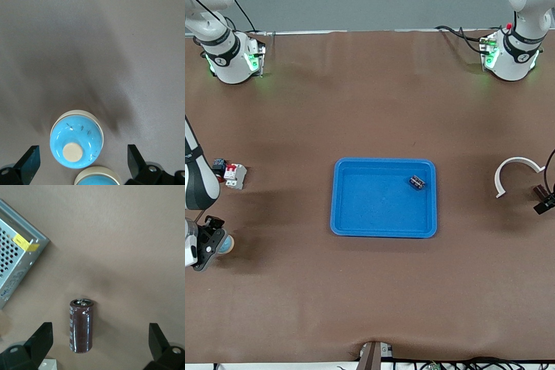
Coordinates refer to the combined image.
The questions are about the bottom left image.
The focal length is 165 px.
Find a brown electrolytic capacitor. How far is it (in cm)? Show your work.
Position in the image: (81, 326)
Edges: (79, 353), (81, 299)
Apparent size = √((81 - 79)² + (353 - 299)²) = 54 px
Physical size ≈ 6.6 cm
Depth = focal length × physical size / apparent size = 165 × 6.6 / 54 = 20.2 cm
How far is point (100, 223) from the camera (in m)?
0.20
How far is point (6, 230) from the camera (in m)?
0.18
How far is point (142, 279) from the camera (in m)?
0.21
